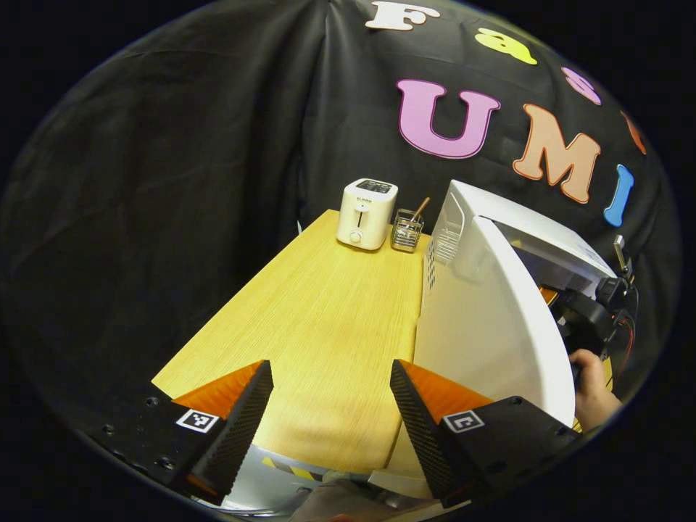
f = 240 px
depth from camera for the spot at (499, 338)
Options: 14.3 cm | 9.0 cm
14.3 cm
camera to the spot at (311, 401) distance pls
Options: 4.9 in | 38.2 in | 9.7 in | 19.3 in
9.7 in
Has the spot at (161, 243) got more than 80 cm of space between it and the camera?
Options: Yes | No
No
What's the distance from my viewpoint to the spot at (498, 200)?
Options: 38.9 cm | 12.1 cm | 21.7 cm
38.9 cm
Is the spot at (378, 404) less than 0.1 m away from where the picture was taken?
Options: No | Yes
No
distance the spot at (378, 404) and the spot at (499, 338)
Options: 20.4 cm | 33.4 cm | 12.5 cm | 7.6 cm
20.4 cm
